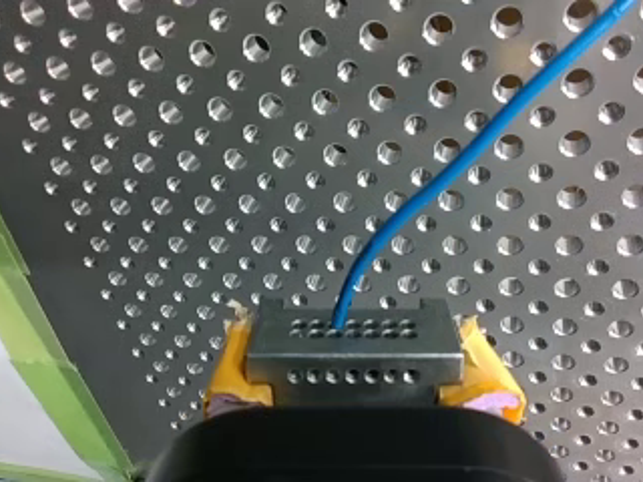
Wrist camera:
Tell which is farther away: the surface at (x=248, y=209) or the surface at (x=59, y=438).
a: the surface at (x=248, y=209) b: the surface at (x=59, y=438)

b

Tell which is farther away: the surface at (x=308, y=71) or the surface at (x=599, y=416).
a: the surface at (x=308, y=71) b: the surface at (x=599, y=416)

b

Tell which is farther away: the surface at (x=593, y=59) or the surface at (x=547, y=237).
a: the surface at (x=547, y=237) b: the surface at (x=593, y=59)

a

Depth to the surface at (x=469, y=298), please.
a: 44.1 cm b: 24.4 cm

b

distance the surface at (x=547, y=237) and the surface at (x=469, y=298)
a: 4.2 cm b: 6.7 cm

a

